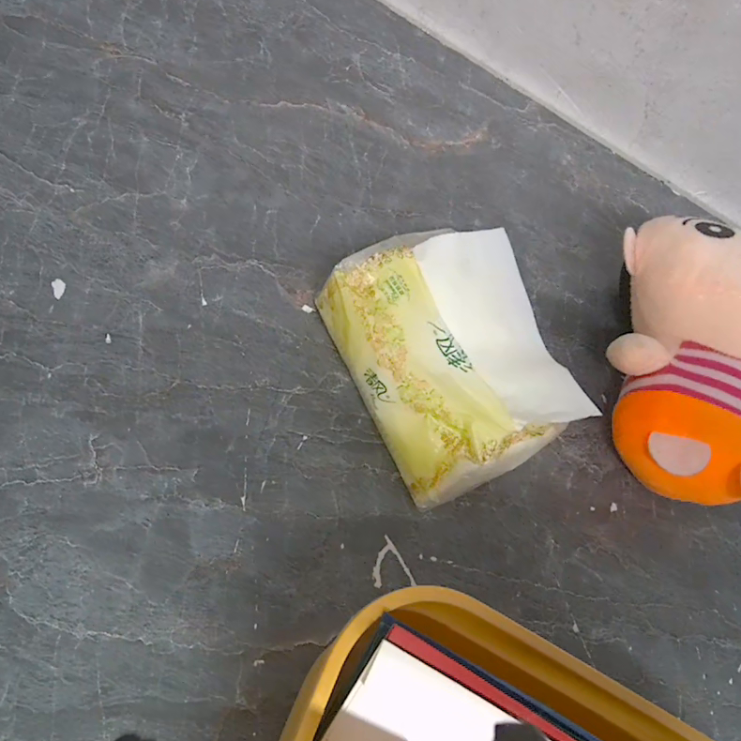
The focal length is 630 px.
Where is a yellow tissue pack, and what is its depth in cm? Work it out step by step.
Position in the image: (418, 309)
Endpoints: (395, 237), (511, 468)
Span in pixels = sqrt((511 - 395)**2 + (468 - 237)**2) = 258 px
Physical span ~ 13.0 cm
Distance = focal length * physical span / span in pixels = 630 * 13.0 / 258 = 31.7 cm
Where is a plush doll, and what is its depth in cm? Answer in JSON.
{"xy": [718, 309], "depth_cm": 36.4}
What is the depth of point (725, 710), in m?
0.357
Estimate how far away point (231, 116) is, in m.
0.393
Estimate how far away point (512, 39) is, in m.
0.498
